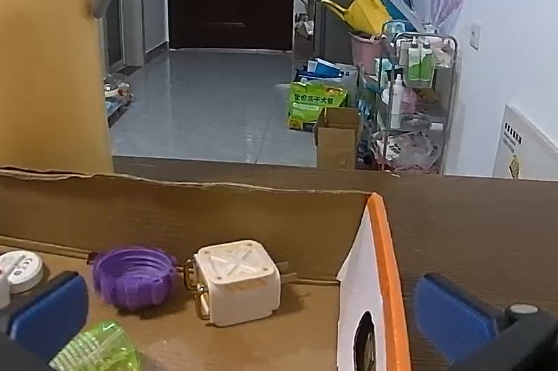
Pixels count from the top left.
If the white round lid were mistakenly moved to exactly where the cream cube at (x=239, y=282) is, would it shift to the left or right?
Right.
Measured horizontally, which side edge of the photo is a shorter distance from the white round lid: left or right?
Left.
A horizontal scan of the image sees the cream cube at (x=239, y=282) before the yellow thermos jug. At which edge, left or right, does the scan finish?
Left.
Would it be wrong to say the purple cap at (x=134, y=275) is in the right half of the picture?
Yes.
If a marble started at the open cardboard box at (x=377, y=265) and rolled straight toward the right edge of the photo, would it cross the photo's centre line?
No.
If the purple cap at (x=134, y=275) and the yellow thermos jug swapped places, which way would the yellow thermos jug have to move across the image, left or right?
Right.
